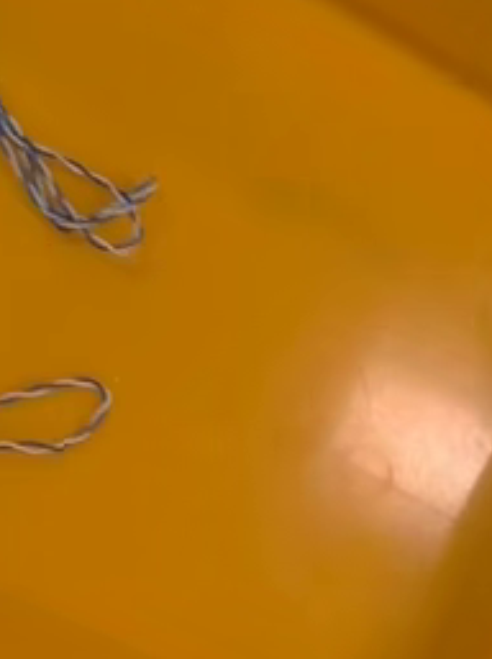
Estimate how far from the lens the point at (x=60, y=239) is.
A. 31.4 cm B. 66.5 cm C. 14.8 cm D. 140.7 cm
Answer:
A. 31.4 cm
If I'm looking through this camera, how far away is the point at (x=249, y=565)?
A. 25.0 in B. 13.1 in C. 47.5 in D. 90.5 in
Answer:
B. 13.1 in
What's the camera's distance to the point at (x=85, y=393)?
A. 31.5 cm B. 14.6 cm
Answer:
A. 31.5 cm
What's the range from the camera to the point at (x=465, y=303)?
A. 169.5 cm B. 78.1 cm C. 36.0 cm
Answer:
C. 36.0 cm
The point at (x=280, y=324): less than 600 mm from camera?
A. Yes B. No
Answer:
A. Yes
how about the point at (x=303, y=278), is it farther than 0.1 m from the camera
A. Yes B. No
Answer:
A. Yes
